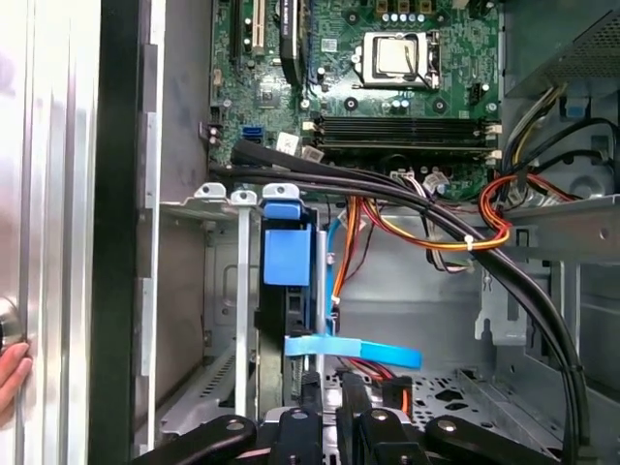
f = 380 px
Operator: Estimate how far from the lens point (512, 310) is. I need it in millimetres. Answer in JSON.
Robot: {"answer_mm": 275}
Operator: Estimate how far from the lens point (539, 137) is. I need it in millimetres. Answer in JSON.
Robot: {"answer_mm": 328}
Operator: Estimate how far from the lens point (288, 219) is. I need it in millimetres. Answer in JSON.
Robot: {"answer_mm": 186}
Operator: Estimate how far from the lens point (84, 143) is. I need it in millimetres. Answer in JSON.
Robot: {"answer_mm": 347}
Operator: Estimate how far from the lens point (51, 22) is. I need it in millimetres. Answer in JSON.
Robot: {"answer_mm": 350}
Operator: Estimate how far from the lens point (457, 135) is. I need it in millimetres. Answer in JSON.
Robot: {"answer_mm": 316}
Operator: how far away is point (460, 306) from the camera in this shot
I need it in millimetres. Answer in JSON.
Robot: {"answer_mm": 335}
